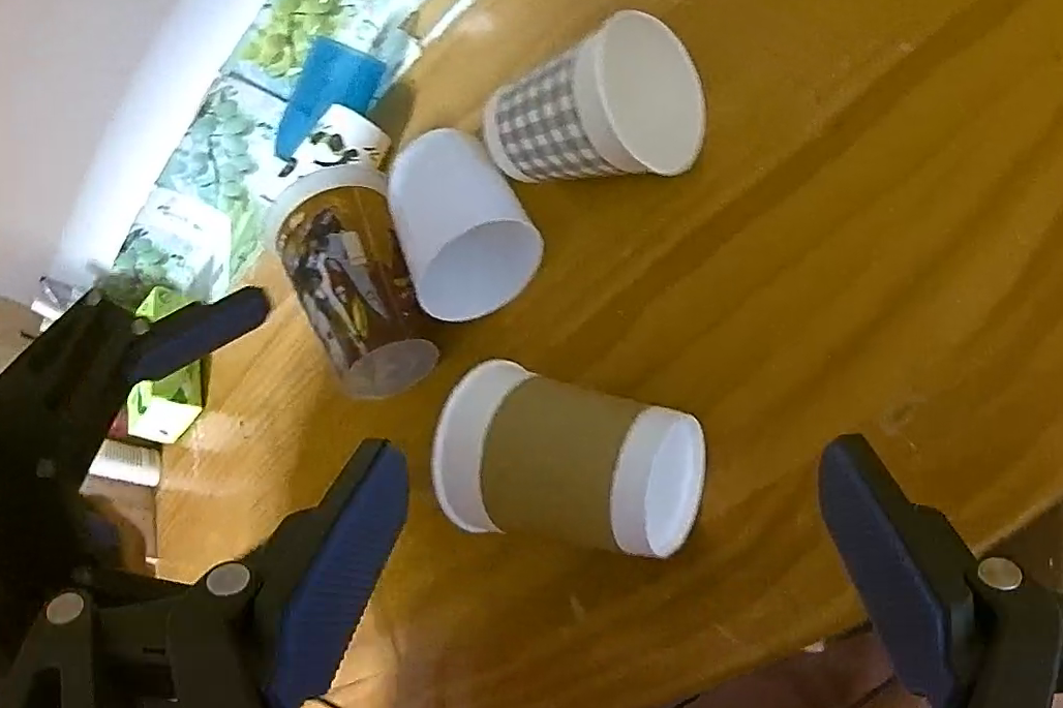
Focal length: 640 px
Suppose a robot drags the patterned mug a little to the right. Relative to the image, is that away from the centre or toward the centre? toward the centre
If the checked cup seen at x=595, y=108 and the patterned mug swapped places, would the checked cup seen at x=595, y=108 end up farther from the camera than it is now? yes
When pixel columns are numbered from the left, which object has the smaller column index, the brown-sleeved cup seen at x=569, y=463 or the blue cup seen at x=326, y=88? the blue cup
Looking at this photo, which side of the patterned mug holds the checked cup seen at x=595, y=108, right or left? right
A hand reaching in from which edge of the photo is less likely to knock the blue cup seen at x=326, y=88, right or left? right
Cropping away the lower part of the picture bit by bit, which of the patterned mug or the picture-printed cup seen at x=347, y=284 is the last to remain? the patterned mug
